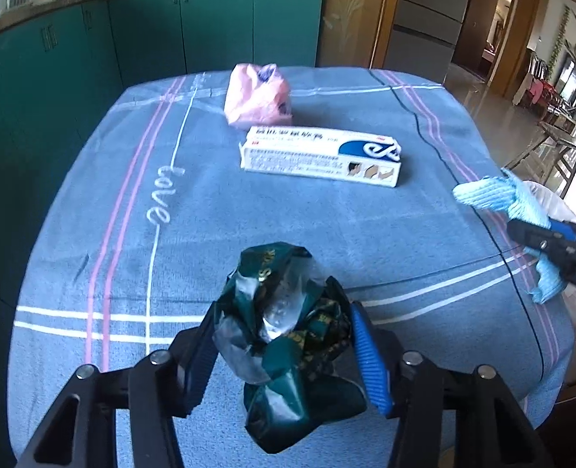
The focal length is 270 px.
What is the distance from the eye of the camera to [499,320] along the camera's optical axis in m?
0.150

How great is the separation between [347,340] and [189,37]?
1.714 m

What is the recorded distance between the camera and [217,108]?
291 mm

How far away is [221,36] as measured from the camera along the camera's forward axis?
1228mm

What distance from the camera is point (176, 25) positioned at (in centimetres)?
107.5

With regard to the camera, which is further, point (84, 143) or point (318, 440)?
point (84, 143)

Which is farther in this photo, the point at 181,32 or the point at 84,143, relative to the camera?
the point at 181,32

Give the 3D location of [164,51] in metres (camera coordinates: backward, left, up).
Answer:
(-1.184, 0.726, 1.094)

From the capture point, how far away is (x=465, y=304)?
15.8 cm

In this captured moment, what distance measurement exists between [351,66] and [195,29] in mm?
915

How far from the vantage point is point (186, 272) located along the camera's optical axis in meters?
0.160

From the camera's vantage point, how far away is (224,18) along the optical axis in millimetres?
1134

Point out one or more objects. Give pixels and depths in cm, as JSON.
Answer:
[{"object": "pink packet", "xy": [257, 94], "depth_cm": 21.9}, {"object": "crumpled dark green wrapper", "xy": [283, 274], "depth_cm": 10.2}, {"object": "blue tablecloth", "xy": [123, 222], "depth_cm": 18.2}, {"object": "cloth", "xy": [499, 196], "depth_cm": 15.2}]

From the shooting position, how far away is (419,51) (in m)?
1.359

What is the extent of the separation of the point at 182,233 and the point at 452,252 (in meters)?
0.208

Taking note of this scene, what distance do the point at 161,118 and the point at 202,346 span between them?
0.961ft

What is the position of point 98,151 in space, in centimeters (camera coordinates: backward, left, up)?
(-23.9, 21.6, 9.6)

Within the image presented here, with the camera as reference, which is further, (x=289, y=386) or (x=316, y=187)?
(x=316, y=187)
